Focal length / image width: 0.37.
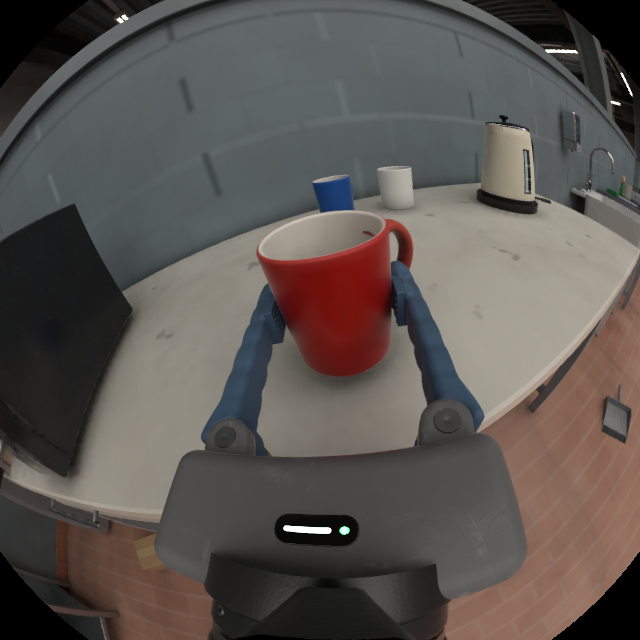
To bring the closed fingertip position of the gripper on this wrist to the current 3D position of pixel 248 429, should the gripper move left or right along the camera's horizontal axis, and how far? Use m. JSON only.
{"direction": "left", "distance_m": 0.038}

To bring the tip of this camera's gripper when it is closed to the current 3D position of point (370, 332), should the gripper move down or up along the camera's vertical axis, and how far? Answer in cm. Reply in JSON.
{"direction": "down", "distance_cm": 2.9}

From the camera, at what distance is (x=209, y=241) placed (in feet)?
1.933

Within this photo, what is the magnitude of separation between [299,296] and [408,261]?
0.341 ft

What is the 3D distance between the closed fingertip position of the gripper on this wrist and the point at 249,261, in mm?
301

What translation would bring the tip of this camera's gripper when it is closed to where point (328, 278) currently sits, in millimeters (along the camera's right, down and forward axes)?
(-8, 2, -65)

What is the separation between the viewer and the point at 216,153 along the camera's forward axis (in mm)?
454

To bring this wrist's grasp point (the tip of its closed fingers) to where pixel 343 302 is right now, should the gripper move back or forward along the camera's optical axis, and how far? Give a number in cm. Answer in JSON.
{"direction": "back", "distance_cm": 5.5}

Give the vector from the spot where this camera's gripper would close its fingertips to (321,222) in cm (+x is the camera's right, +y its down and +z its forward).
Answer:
(-1.0, -5.1, -1.0)

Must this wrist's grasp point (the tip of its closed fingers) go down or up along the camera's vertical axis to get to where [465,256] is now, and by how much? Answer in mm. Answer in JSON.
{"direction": "up", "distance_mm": 70}

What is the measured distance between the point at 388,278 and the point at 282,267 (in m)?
0.061

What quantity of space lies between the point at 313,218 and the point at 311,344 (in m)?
0.091

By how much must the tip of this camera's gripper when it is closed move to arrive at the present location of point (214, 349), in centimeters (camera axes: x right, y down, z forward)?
(-13.3, 5.5, 7.9)

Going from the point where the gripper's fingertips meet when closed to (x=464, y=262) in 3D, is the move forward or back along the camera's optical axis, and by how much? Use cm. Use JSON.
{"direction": "forward", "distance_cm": 10.2}

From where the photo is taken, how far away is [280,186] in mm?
554

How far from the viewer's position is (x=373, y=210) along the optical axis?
0.507 metres

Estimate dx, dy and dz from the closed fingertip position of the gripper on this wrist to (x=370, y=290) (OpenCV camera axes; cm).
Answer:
(1.5, 0.6, -5.3)

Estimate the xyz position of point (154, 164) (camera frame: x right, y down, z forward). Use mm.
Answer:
(-424, -399, 413)

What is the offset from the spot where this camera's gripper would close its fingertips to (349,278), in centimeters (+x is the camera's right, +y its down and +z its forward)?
(0.3, 0.1, -6.3)

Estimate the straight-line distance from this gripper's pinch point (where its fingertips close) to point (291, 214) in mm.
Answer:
519
